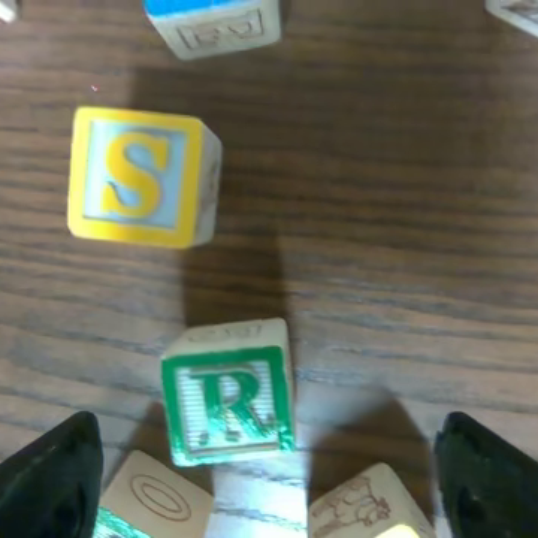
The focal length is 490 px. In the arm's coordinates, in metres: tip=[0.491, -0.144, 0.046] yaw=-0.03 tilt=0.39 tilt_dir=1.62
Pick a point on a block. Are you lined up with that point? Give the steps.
Block: at (226, 363)
Where the gripper would land: (263, 405)
Gap right in the image ≈ -0.008 m
Gap up in the image ≈ 0.010 m
Image right, in the arm's axes = (cos(yaw), sin(yaw)) = (cos(-0.03), sin(-0.03)) = (1.000, -0.030)
Image up, in the arm's axes = (-sin(yaw), cos(yaw)) = (0.030, 1.000)
Move = gap right · image right + gap up · image up = -0.008 · (1.000, -0.030) + 0.010 · (0.030, 1.000) = (-0.008, 0.010) m
Target = tip + move = (0.491, -0.144) + (-0.008, 0.010) = (0.483, -0.134) m
Length of the move = √((-0.008)² + 0.010²) = 0.013 m
Lined up (within 0.02 m)? 0.013 < 0.02, so yes
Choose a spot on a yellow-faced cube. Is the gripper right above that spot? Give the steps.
Yellow-faced cube: at (147, 154)
Where the gripper would land: (263, 405)
Gap right in the image ≈ -0.027 m
Gap up in the image ≈ 0.058 m
Image right, in the arm's axes = (cos(yaw), sin(yaw)) = (cos(-0.03), sin(-0.03)) = (1.000, -0.030)
Image up, in the arm's axes = (-sin(yaw), cos(yaw)) = (0.030, 1.000)
Move = gap right · image right + gap up · image up = -0.027 · (1.000, -0.030) + 0.058 · (0.030, 1.000) = (-0.025, 0.059) m
Target = tip + move = (0.491, -0.144) + (-0.025, 0.059) = (0.466, -0.085) m
Length of the move = √((-0.025)² + 0.059²) = 0.064 m
Lined up (within 0.02 m)? 0.064 ≥ 0.02, so no
